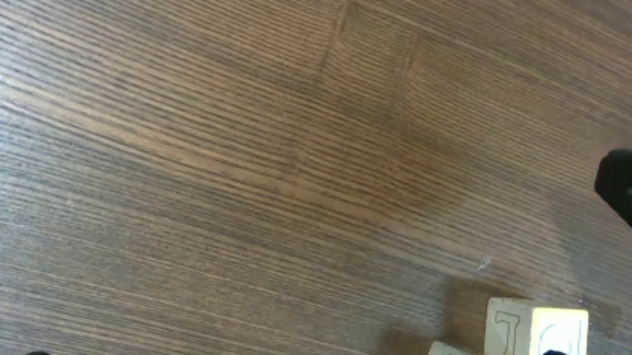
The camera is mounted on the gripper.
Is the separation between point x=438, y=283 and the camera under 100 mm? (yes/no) No
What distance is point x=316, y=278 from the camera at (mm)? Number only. 210
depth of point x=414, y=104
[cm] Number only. 23.2
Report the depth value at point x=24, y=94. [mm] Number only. 183
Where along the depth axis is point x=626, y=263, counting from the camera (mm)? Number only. 261
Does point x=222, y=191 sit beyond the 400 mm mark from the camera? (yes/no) No
